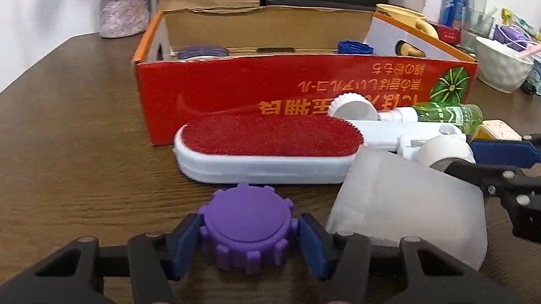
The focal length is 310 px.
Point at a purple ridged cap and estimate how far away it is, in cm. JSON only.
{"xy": [248, 228], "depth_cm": 14.2}
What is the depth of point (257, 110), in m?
0.23
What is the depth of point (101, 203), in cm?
18.6
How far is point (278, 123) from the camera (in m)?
0.22
